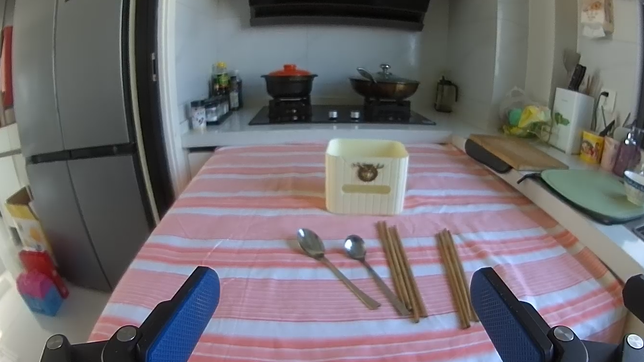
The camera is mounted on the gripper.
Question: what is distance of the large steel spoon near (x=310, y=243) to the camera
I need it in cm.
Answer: 48.6 centimeters

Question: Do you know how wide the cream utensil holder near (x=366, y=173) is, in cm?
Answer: 15.8 centimeters

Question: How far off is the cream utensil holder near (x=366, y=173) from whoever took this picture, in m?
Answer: 0.570 meters

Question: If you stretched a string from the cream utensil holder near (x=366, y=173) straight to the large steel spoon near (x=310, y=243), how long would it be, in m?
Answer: 0.176 meters

